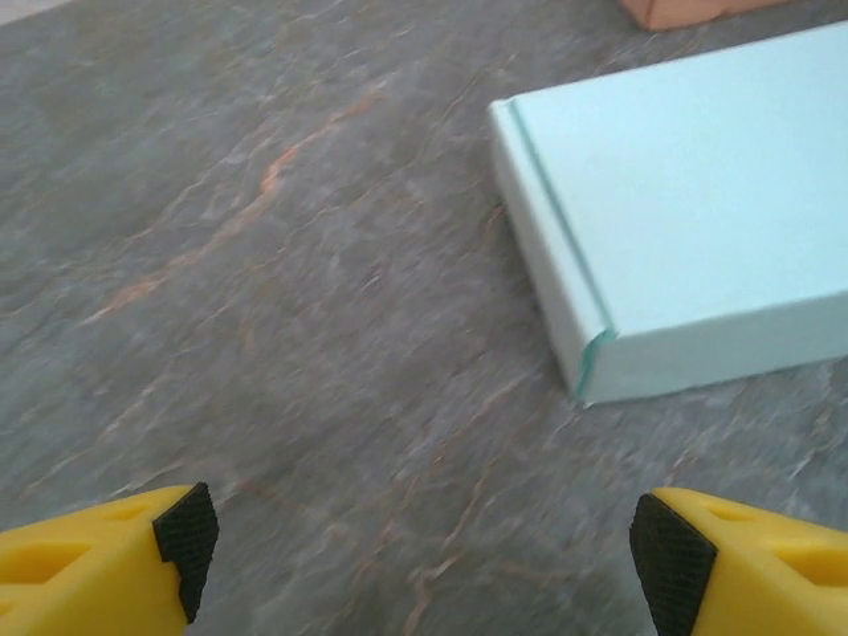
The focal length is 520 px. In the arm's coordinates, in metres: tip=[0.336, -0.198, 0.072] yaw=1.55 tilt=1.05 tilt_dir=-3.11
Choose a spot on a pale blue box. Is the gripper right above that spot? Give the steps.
Pale blue box: pixel (689, 225)
Where the gripper would land: (449, 568)
Gap right in the picture: about 0.072 m
Gap up in the picture: about 0.078 m
Picture right, in the arm's axes = (cos(yaw), sin(yaw)) = (cos(1.55), sin(1.55)) = (0.021, 1.000)
Picture up, in the arm's axes = (-sin(yaw), cos(yaw)) = (-1.000, 0.021)
Move = gap right * picture right + gap up * picture up = 0.072 * (0.021, 1.000) + 0.078 * (-1.000, 0.021) = (-0.076, 0.074) m
Target = tip + move = (0.336, -0.198) + (-0.076, 0.074) = (0.260, -0.124) m
Length of the move = sqrt((-0.076)^2 + 0.074^2) = 0.106 m
Lined up (within 0.02 m)? 0.106 >= 0.02, so no
